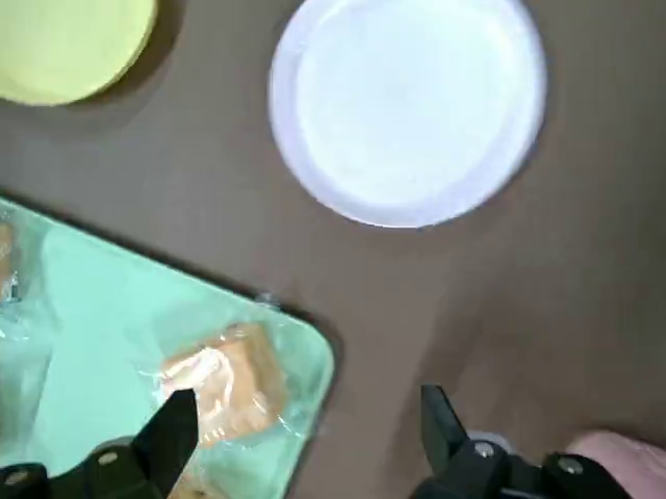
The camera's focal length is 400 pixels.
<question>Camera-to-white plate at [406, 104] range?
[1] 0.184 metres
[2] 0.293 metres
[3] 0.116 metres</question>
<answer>2</answer>
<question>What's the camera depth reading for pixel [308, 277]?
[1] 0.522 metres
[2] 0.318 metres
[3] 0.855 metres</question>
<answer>2</answer>
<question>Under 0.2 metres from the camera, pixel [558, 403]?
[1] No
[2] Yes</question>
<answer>1</answer>
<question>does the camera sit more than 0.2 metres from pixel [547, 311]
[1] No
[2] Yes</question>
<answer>2</answer>
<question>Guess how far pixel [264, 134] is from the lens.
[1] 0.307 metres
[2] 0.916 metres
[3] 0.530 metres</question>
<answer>1</answer>
